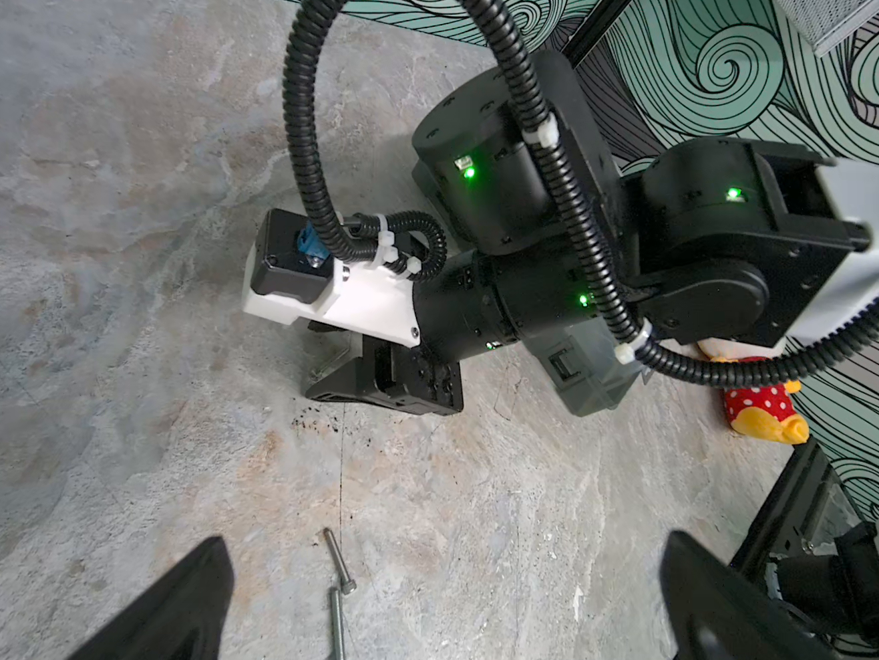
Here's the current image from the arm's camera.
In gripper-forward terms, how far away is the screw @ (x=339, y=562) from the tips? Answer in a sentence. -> The approach-axis offset between the TCP and the screw @ (x=339, y=562) is 11.4 centimetres.
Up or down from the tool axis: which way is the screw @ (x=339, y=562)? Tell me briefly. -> The gripper should go down.
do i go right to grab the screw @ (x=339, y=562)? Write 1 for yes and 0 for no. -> 0
